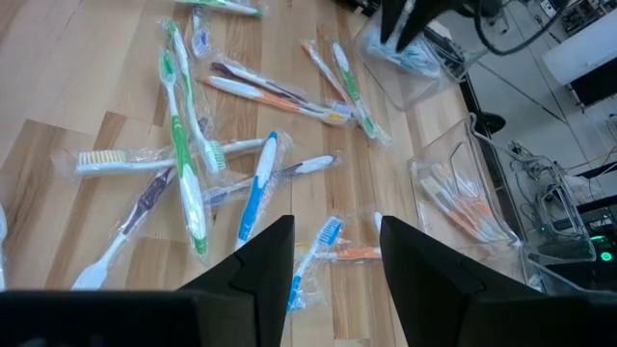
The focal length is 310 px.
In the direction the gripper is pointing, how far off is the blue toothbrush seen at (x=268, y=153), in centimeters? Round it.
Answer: 19
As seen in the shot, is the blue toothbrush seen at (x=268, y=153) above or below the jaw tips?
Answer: above
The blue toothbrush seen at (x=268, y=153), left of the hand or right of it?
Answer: left
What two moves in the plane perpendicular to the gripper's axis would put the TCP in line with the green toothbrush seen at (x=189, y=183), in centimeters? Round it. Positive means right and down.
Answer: (-10, 4)
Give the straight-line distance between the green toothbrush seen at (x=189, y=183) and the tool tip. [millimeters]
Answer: 169
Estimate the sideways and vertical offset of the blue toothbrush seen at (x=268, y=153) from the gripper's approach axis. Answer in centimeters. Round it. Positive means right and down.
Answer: (-5, 3)
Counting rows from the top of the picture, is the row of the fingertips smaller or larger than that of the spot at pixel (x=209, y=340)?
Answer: smaller
